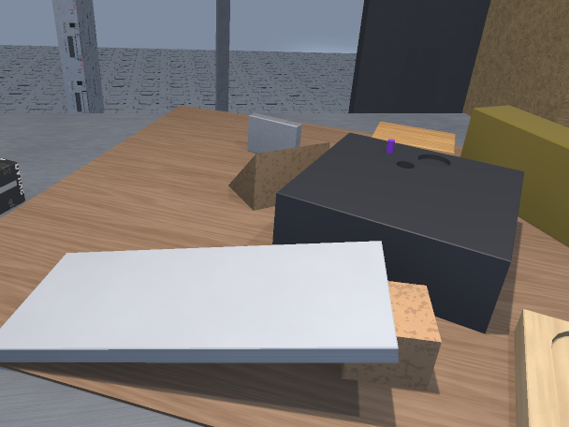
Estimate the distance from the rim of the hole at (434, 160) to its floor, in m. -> 0.004 m
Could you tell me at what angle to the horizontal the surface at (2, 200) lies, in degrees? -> 90°
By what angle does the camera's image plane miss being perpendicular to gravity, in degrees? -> 61°
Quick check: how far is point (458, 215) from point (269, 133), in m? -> 0.232 m
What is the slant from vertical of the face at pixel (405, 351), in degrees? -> 0°
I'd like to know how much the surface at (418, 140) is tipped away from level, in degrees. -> 1°
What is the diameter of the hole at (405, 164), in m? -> 0.014 m
